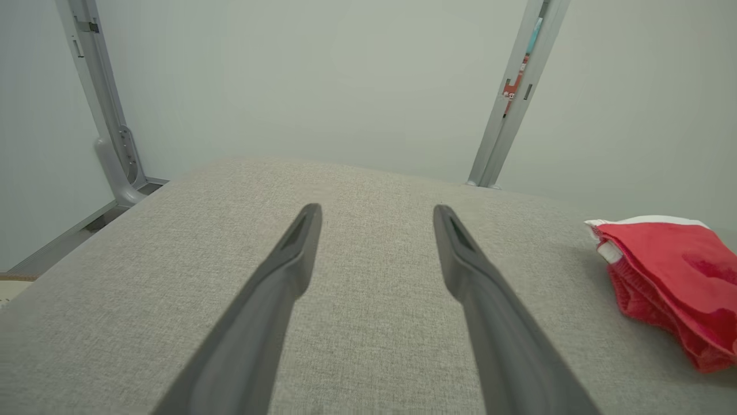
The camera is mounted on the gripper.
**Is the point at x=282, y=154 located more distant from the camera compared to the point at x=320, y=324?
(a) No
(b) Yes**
(b) Yes

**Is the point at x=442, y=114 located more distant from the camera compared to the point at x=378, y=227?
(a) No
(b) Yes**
(b) Yes

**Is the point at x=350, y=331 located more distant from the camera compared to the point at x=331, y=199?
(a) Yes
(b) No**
(b) No

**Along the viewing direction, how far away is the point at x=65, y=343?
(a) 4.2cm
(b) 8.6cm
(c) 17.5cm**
(c) 17.5cm

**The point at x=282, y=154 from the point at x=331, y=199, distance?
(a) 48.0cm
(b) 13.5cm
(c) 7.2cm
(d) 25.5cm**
(a) 48.0cm

